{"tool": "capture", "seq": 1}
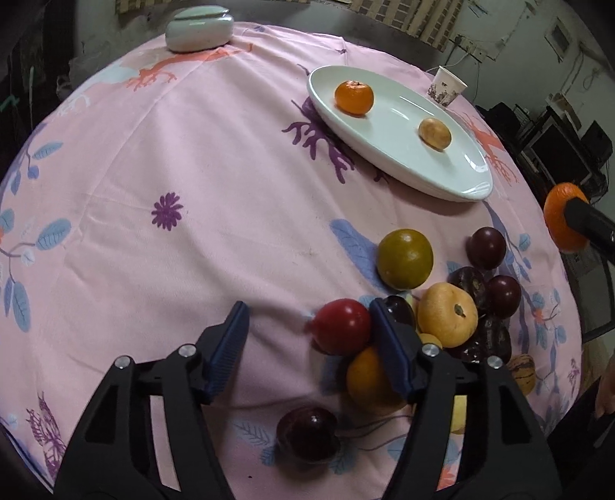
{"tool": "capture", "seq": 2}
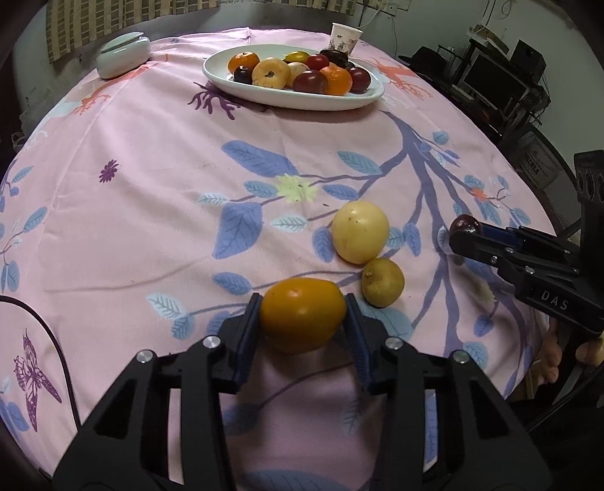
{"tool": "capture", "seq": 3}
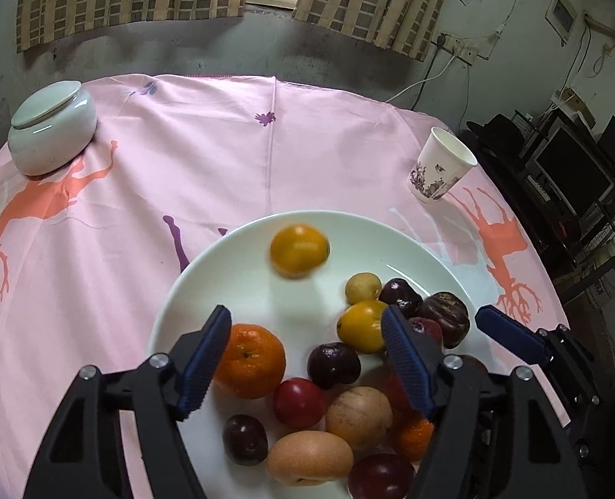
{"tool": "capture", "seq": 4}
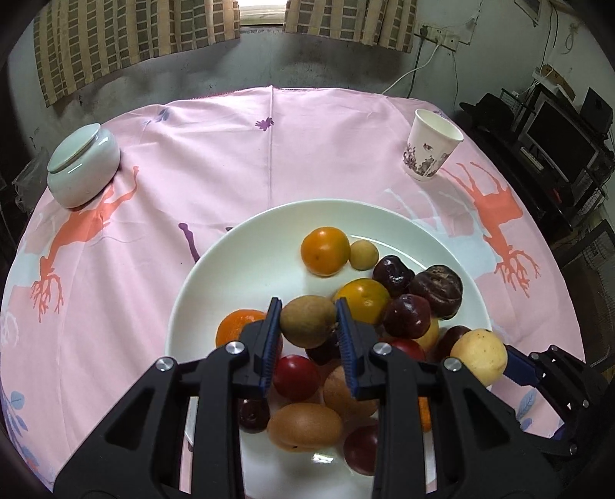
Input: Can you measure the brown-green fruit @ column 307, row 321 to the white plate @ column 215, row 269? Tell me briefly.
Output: Just about 9.6cm.
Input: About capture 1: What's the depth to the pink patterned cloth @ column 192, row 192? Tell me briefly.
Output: About 14.7cm from the camera.
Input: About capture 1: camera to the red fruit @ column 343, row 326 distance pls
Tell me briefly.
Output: I'd estimate 10.4cm.
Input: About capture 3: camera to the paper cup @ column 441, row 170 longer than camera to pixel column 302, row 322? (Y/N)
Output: Y
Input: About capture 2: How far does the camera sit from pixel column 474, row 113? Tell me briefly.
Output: Depth: 72.4cm.
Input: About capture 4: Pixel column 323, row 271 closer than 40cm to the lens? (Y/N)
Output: Y
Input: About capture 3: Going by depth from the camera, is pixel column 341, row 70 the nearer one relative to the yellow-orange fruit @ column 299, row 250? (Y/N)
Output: N
